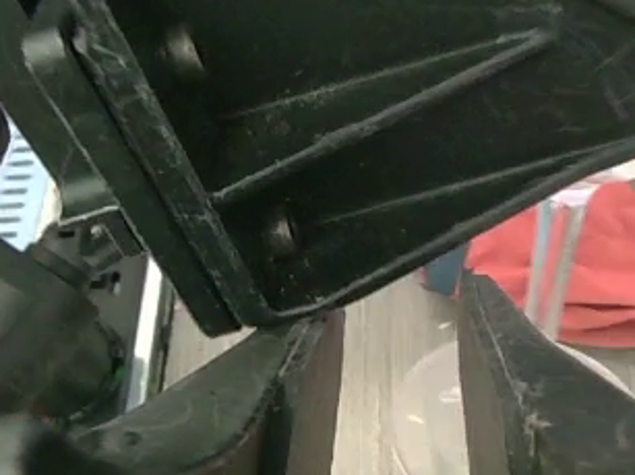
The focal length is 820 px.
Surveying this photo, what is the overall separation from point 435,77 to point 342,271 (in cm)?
3.1

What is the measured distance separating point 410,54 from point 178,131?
3.0 cm

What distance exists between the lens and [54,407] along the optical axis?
1.510ft

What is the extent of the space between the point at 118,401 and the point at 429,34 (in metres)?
0.434

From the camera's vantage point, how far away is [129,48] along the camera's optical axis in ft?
0.269

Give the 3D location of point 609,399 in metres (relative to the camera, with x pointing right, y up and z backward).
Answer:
(0.031, -0.017, -0.085)

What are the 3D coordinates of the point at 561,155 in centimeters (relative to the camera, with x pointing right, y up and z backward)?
(3.5, 1.2, -11.4)

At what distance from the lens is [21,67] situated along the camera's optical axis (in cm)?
10.4

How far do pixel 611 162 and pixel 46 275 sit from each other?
32.5 cm

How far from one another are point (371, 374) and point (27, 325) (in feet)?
0.632

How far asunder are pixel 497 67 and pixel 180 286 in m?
0.048

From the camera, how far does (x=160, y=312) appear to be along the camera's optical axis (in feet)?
1.708

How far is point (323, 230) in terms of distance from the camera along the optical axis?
11.5 centimetres

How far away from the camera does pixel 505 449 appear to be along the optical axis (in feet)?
0.253

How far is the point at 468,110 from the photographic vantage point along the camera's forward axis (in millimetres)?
106

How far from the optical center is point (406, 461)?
0.458m

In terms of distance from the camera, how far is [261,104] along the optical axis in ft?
0.333

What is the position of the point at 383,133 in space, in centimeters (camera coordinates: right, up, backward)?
(0.9, 1.4, -10.6)
